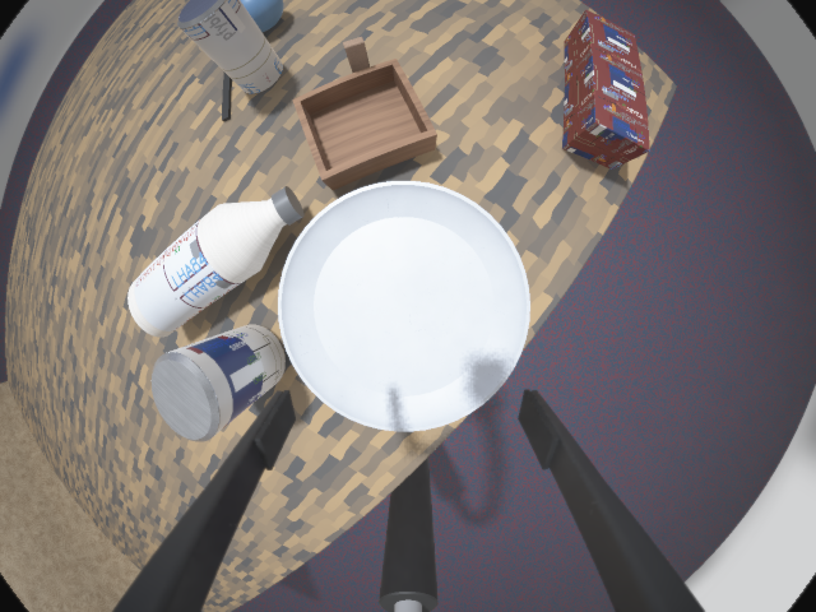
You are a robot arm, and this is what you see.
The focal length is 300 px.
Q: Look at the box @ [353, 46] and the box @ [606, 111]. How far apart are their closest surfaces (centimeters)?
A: roughly 19.7 cm
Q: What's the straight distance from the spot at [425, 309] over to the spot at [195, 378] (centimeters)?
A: roughly 18.7 cm
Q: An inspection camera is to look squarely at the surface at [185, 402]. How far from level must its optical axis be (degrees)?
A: roughly 90°
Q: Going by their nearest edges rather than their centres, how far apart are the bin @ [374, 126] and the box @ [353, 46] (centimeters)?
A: roughly 0.6 cm
